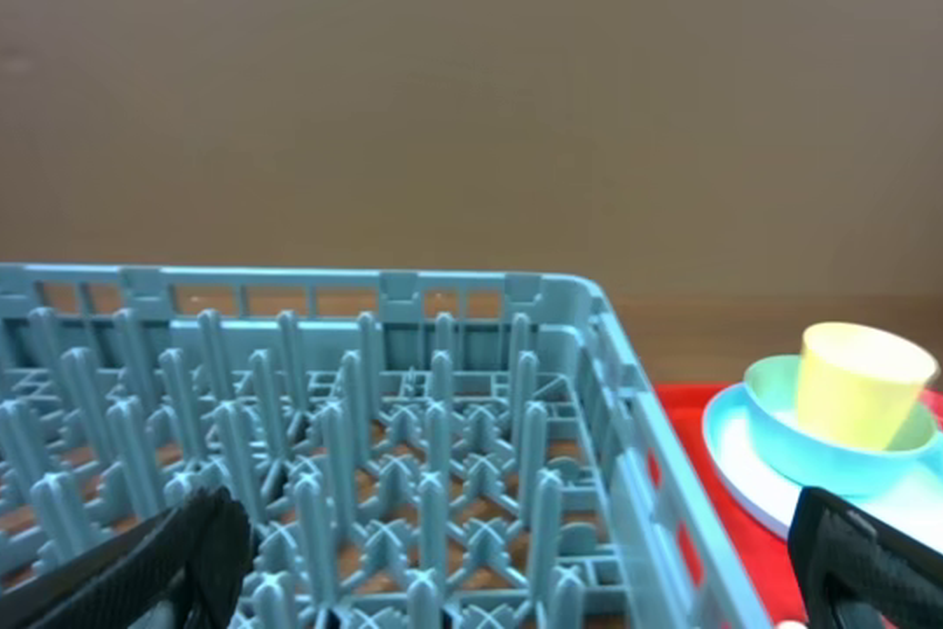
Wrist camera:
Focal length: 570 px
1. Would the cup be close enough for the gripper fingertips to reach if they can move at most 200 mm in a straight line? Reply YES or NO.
NO
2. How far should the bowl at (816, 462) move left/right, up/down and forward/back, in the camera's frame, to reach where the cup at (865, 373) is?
right 25 mm, up 56 mm and back 8 mm
